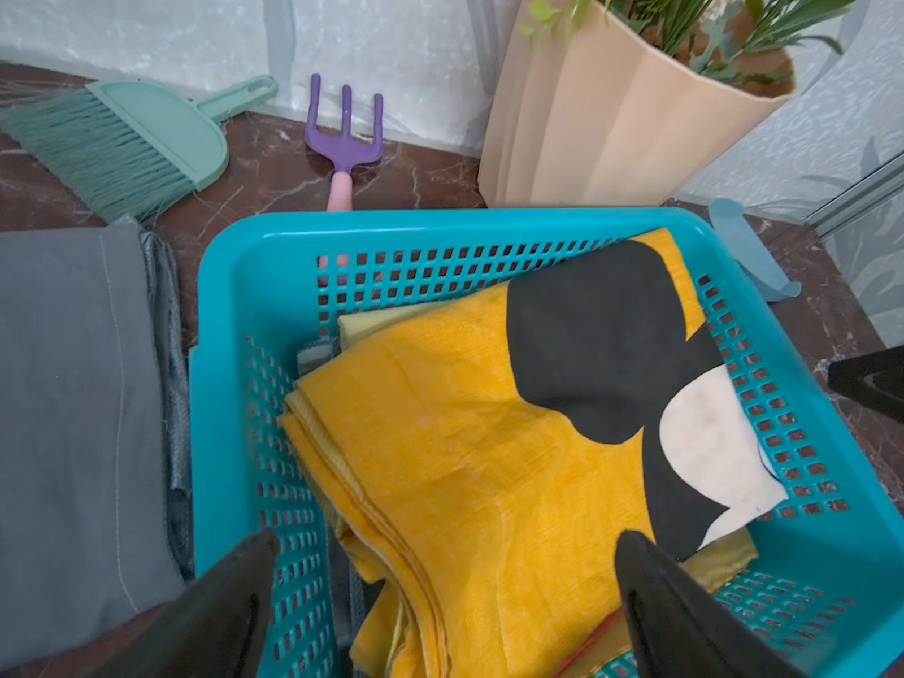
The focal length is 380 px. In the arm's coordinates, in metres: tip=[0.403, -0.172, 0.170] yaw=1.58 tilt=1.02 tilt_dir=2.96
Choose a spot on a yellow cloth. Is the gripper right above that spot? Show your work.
Yellow cloth: pixel (484, 504)
Spot straight below the gripper: (387, 558)
Gap right in the picture ≈ 0.045 m
Gap up in the picture ≈ 0.022 m
Picture right, in the arm's axes = (cos(yaw), sin(yaw)) = (cos(1.58), sin(1.58)) = (-0.009, 1.000)
Picture up, in the arm's axes = (-sin(yaw), cos(yaw)) = (-1.000, -0.009)
Move = gap right × picture right + gap up × picture up = 0.045 × (-0.009, 1.000) + 0.022 × (-1.000, -0.009) = (-0.022, 0.045) m
Target = tip + move = (0.403, -0.172) + (-0.022, 0.045) = (0.381, -0.127) m
Distance to move = √((-0.022)² + 0.045²) = 0.050 m
Lined up (within 0.02 m)? 0.050 ≥ 0.02, so no
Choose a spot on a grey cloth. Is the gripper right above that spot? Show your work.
Grey cloth: pixel (47, 561)
Spot straight below the gripper: (387, 558)
Gap right in the picture ≈ -0.146 m
Gap up in the picture ≈ 0.000 m
Picture right, in the arm's axes = (cos(yaw), sin(yaw)) = (cos(1.58), sin(1.58)) = (-0.009, 1.000)
Picture up, in the arm's axes = (-sin(yaw), cos(yaw)) = (-1.000, -0.009)
Move = gap right × picture right + gap up × picture up = -0.146 × (-0.009, 1.000) + 0.000 × (-1.000, -0.009) = (0.001, -0.146) m
Target = tip + move = (0.403, -0.172) + (0.001, -0.146) = (0.404, -0.318) m
Distance to move = √(0.001² + (-0.146)²) = 0.146 m
Lined up (within 0.02 m)? 0.146 ≥ 0.02, so no
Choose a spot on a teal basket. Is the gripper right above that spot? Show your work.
Teal basket: pixel (834, 596)
Spot straight below the gripper: (387, 558)
Gap right in the picture ≈ 0.246 m
Gap up in the picture ≈ -0.016 m
Picture right, in the arm's axes = (cos(yaw), sin(yaw)) = (cos(1.58), sin(1.58)) = (-0.009, 1.000)
Picture up, in the arm's axes = (-sin(yaw), cos(yaw)) = (-1.000, -0.009)
Move = gap right × picture right + gap up × picture up = 0.246 × (-0.009, 1.000) + (-0.016) × (-1.000, -0.009) = (0.014, 0.246) m
Target = tip + move = (0.403, -0.172) + (0.014, 0.246) = (0.417, 0.074) m
Distance to move = √(0.014² + 0.246²) = 0.246 m
Lined up (within 0.02 m)? 0.246 ≥ 0.02, so no
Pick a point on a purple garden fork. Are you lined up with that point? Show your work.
Purple garden fork: pixel (348, 153)
Spot straight below the gripper: (387, 558)
Gap right in the picture ≈ -0.047 m
Gap up in the picture ≈ 0.308 m
Picture right, in the arm's axes = (cos(yaw), sin(yaw)) = (cos(1.58), sin(1.58)) = (-0.009, 1.000)
Picture up, in the arm's axes = (-sin(yaw), cos(yaw)) = (-1.000, -0.009)
Move = gap right × picture right + gap up × picture up = -0.047 × (-0.009, 1.000) + 0.308 × (-1.000, -0.009) = (-0.308, -0.050) m
Target = tip + move = (0.403, -0.172) + (-0.308, -0.050) = (0.095, -0.222) m
Distance to move = √((-0.308)² + (-0.050)²) = 0.312 m
Lined up (within 0.02 m)? 0.312 ≥ 0.02, so no
